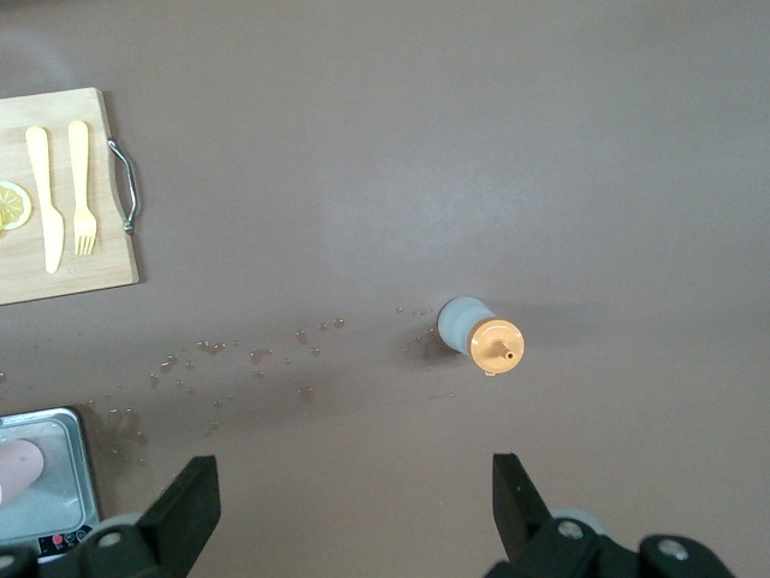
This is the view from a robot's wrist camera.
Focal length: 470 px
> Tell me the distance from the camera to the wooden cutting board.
Approximately 22.3in.
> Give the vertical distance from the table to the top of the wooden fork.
Its top is 0.9in up.
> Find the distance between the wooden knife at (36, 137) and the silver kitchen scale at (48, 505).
About 17.6in apart.
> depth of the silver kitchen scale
Close to 22.4in.
